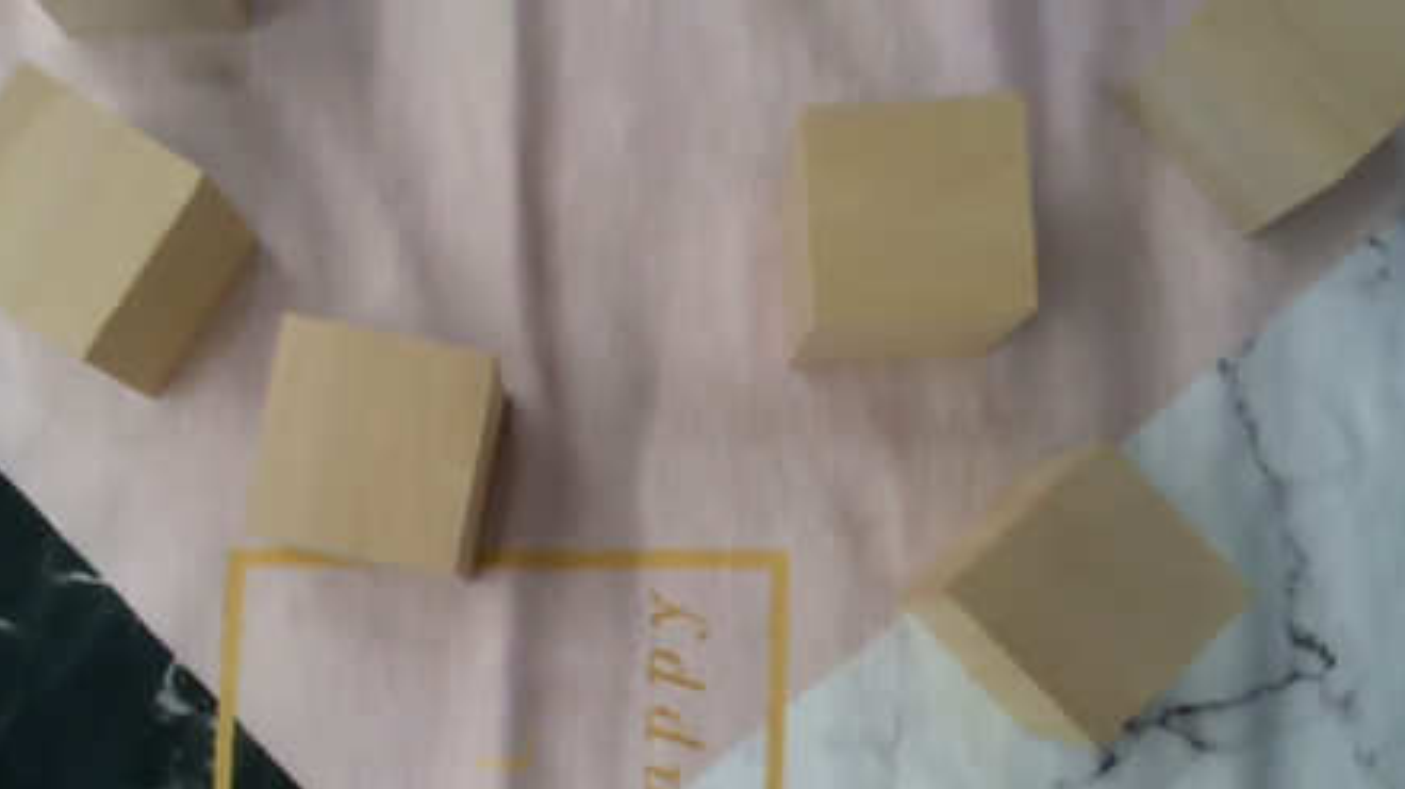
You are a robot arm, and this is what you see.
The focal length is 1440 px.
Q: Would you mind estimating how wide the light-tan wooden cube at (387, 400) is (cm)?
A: I'd put it at 6.1 cm.
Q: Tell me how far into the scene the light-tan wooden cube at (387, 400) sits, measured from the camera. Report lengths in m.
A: About 0.384 m.
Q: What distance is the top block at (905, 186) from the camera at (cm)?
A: Around 38.8 cm.
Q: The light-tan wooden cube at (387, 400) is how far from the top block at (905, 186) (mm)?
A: My estimate is 150 mm.
